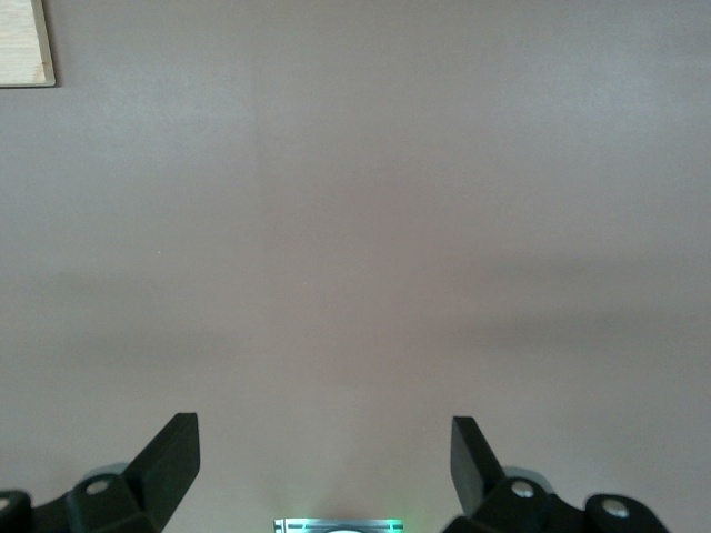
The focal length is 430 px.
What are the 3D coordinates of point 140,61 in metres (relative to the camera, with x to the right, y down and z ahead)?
(-0.257, -0.244, 0.503)

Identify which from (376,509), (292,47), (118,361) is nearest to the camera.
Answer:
(292,47)

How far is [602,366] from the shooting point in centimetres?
57.6

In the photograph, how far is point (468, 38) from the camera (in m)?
0.487

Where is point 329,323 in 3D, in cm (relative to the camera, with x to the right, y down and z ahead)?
(-3.8, 7.4, 57.4)

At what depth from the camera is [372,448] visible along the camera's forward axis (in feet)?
2.023

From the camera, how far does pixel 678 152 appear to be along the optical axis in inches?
20.02

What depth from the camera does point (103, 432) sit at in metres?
0.624

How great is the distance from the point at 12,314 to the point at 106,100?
0.324 m

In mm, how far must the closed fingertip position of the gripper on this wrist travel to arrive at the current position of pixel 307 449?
503

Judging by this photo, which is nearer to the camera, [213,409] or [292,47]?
[292,47]

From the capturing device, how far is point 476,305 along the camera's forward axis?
0.562m

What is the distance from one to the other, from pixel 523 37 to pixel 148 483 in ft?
1.796

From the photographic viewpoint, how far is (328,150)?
521 millimetres

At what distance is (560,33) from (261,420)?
0.620m

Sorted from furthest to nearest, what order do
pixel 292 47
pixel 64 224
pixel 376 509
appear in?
1. pixel 376 509
2. pixel 64 224
3. pixel 292 47

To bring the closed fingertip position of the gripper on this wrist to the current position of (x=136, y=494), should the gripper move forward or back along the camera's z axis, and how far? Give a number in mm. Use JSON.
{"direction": "back", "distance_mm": 52}

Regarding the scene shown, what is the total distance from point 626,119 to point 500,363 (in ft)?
1.108

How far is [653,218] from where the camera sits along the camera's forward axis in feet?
1.730

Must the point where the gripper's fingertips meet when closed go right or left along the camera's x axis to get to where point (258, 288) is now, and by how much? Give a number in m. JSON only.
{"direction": "left", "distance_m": 0.120}

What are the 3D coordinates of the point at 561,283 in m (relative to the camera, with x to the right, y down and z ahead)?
(0.262, 0.020, 0.551)

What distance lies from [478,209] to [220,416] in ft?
1.494

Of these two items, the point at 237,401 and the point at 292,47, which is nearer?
the point at 292,47

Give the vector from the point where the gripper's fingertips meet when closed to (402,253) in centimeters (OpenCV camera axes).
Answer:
(6.7, -7.8, 38.4)

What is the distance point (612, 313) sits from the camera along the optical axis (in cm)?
55.8

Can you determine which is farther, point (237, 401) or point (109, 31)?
point (237, 401)

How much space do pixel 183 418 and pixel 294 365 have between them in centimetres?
45.4
